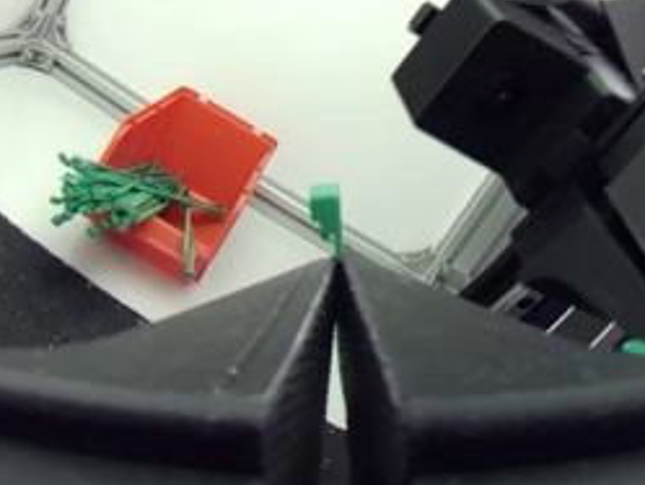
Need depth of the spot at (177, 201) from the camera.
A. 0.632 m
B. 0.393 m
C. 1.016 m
A

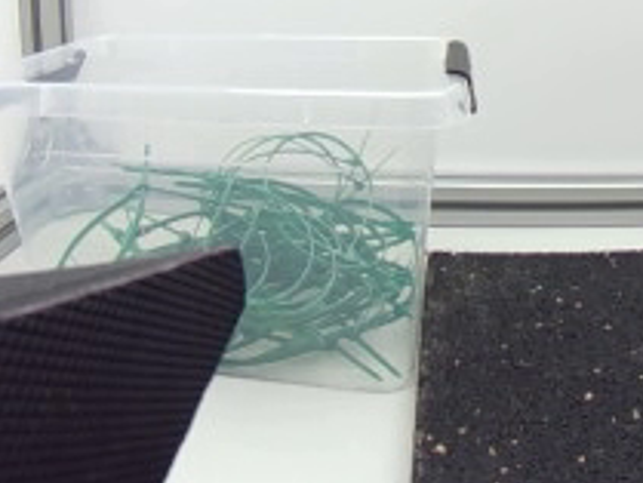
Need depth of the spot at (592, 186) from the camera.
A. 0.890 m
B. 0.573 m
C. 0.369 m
B

